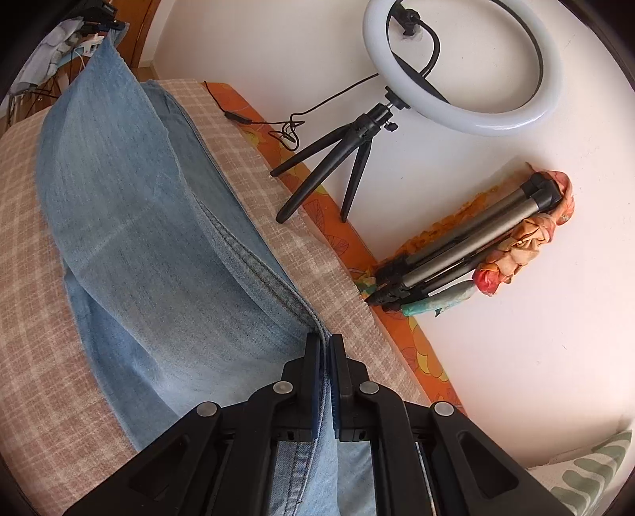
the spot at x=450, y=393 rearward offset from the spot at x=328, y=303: 7.3 cm.
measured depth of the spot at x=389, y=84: 21.3 cm.
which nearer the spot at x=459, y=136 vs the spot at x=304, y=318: The spot at x=304, y=318.
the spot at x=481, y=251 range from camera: 24.9 cm.
